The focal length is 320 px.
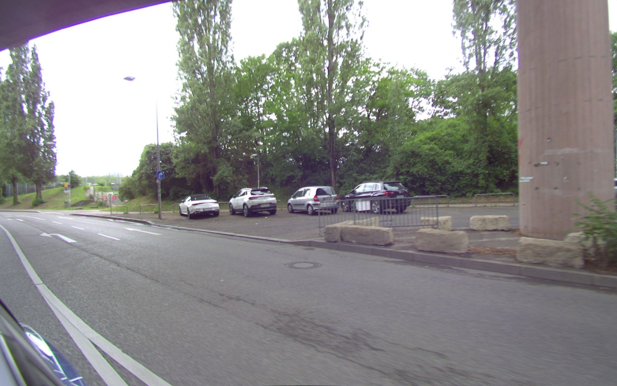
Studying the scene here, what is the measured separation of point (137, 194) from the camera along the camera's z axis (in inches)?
1398

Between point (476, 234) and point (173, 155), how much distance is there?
25.9m

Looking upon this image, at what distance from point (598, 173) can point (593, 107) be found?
1.47m

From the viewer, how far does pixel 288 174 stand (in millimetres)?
25677

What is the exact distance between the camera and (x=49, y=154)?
50.2 m

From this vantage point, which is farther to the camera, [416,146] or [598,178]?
[416,146]

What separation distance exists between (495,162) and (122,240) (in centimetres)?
2555

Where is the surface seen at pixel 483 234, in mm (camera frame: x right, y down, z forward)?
(5086, 1167, 9053)

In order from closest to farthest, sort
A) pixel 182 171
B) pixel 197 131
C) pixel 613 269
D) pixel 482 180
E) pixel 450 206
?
pixel 613 269 → pixel 450 206 → pixel 482 180 → pixel 182 171 → pixel 197 131

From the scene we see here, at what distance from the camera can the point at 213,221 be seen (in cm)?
1860

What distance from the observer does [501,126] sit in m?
22.6

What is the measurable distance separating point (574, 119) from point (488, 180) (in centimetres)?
1731

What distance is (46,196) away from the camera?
56.2m

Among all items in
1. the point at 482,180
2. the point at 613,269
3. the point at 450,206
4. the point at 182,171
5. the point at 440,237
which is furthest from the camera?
the point at 182,171

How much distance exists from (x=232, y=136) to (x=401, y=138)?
16474 mm

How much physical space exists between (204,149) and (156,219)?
336 inches

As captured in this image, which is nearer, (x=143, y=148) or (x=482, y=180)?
(x=482, y=180)

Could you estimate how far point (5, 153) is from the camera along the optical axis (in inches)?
1857

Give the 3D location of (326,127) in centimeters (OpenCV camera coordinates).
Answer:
(191, -521, 2673)

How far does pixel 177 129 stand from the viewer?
89.1 ft

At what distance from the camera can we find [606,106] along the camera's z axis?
744 centimetres

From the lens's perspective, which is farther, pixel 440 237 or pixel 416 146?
pixel 416 146

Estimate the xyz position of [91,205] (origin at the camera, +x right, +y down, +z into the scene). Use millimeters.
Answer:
(-30809, 1880, 46562)
